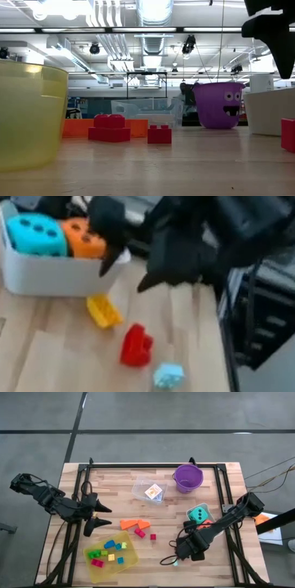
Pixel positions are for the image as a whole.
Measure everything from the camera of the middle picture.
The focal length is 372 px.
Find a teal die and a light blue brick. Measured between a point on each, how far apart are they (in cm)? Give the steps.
Teal die: pixel (36, 233), depth ≈ 54.7 cm
Light blue brick: pixel (168, 375), depth ≈ 52.4 cm
Gap across the image ≈ 28.2 cm
Depth gap = 54.7 − 52.4 = 2.3 cm
Distance = √(gap across the image² + depth gap²) = √(28.2² + 2.3²) = 28.3 cm
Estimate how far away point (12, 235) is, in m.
0.54
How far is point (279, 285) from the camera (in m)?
0.82
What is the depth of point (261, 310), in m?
0.80
